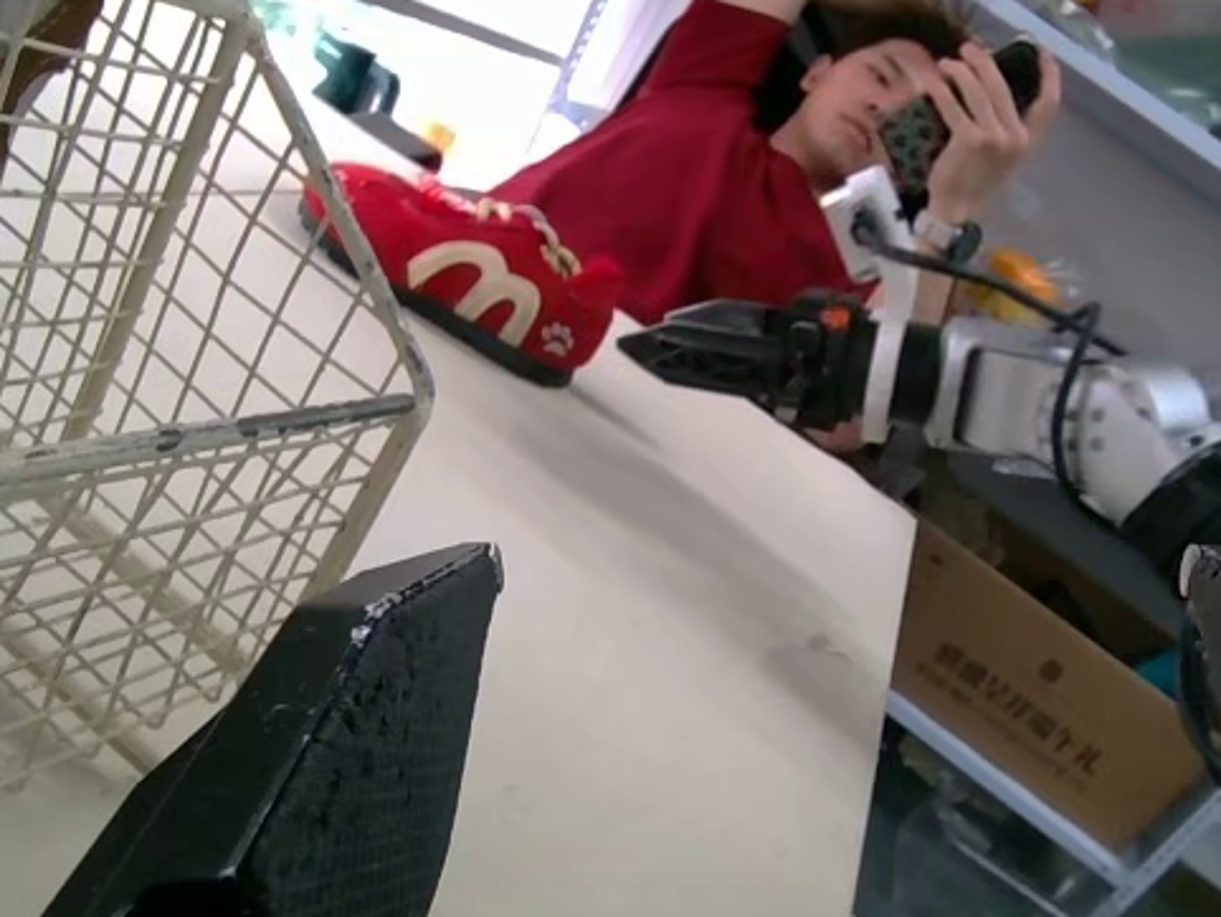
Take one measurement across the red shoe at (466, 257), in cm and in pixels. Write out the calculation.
Real size ≈ 6.6 cm
Opposite edges: (429, 318), (500, 203)
Size in the image = √((500 - 429)² + (318 - 203)²) = 135 px
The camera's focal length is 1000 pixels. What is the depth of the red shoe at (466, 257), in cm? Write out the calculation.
Distance = focal length × real size / size in the image = 1000 × 6.6 / 135 = 48.9 cm
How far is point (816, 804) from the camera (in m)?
0.325
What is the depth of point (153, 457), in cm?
14.1
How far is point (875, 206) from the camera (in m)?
0.512
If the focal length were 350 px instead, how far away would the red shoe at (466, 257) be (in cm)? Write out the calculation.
Distance = focal length × real size / size in the image = 350 × 6.6 / 135 = 17.1 cm
